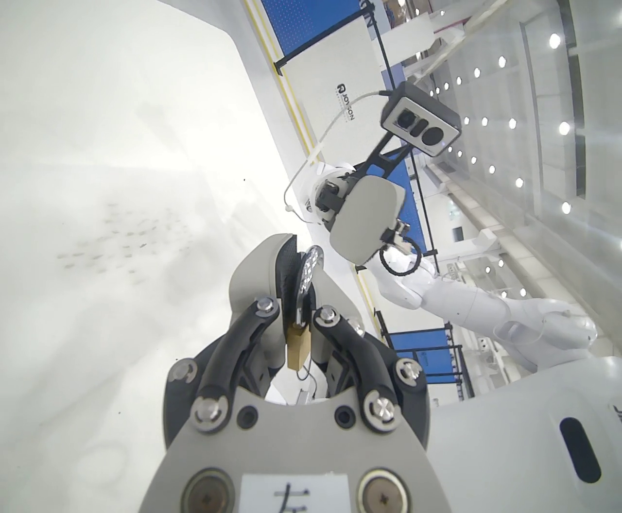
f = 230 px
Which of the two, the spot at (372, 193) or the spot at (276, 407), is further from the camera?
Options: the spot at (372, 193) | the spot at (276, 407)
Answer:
the spot at (372, 193)
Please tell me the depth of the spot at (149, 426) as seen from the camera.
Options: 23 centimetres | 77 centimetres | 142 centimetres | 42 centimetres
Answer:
23 centimetres
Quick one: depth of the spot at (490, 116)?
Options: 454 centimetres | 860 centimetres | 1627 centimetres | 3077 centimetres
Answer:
454 centimetres
